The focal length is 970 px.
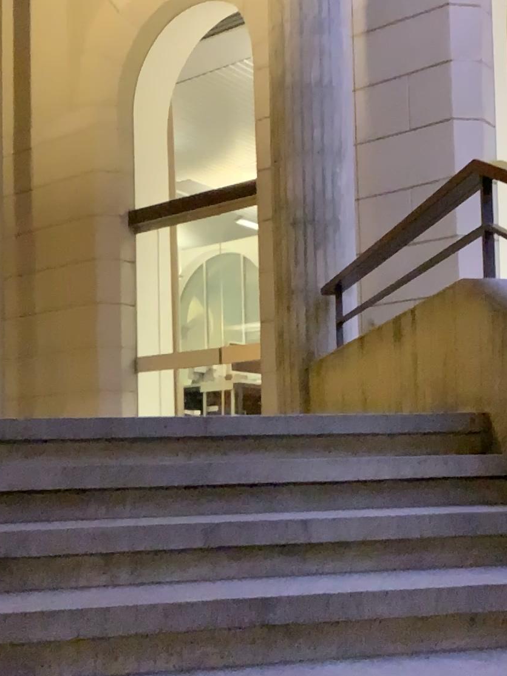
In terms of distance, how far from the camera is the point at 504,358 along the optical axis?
3191 millimetres

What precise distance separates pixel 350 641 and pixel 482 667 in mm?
349

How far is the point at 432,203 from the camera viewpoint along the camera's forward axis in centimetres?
412

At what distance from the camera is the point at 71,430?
3164mm

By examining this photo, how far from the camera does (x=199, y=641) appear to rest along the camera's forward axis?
2150 mm

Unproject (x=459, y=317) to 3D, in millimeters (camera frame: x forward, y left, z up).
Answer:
(3595, -767, 78)

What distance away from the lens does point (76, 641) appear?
6.87ft

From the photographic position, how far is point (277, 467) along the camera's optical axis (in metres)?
2.98

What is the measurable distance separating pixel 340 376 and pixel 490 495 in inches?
79.4

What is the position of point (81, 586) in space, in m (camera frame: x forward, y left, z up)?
(2.23, 0.40, -0.57)

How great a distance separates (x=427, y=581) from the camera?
2.31 meters

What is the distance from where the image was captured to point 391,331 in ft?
14.5

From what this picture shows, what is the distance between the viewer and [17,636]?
6.72 feet

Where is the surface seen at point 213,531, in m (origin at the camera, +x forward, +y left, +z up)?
(2.47, 0.10, -0.50)
